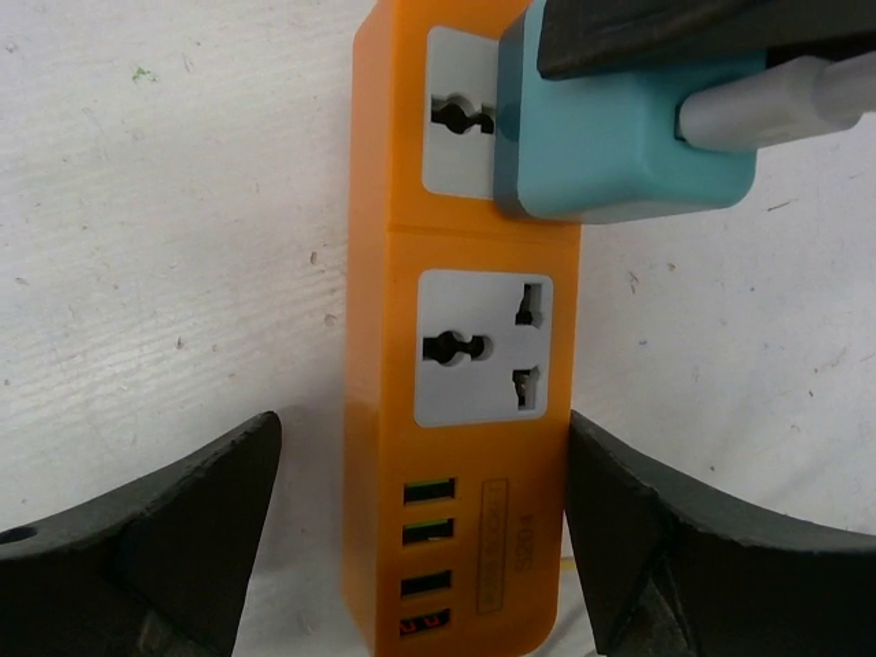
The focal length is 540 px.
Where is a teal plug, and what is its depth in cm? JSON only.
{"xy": [591, 147], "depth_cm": 8.2}
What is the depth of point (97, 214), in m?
0.15
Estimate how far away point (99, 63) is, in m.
0.15
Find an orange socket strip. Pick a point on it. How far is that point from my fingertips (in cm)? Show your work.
Where the fingertips would meet: at (417, 421), depth ≈ 14.8 cm
Orange socket strip: at (455, 505), depth ≈ 12.0 cm
Ahead = object depth - fingertip depth = 12.0 - 14.8 = -2.8 cm
Right of the fingertips ≈ 1.0 cm
Down from the fingertips ≈ 1.5 cm
Straight-line distance = √(ahead² + right² + down²) = √((-2.8)² + 1.0² + 1.5²) = 3.3 cm
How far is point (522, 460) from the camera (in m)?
0.12
